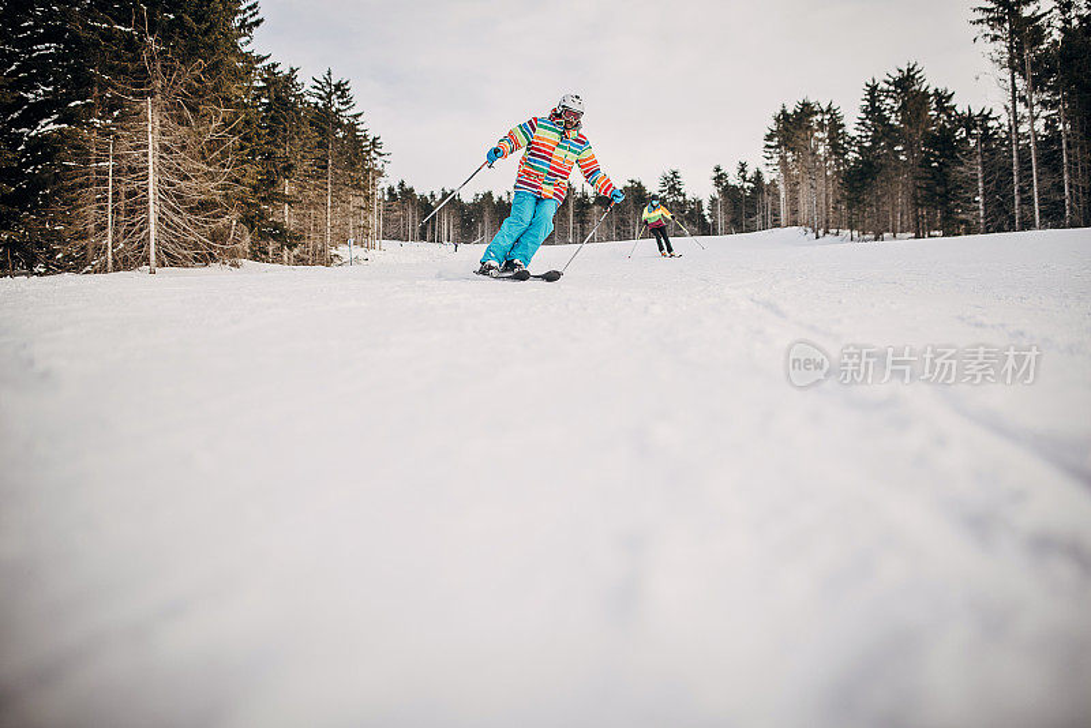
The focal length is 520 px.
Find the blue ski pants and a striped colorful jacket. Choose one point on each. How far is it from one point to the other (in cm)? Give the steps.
Blue ski pants: at (522, 229), depth: about 457.3 cm
Striped colorful jacket: at (553, 158), depth: about 445.7 cm
Gap across the image: about 63.6 cm
Depth gap = 457.3 - 445.7 = 11.6 cm
Distance = sqrt(gap across the image^2 + depth gap^2) = sqrt(63.6^2 + 11.6^2) = 64.6 cm
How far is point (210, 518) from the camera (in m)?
1.51
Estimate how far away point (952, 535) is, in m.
1.50
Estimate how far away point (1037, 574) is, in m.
1.44
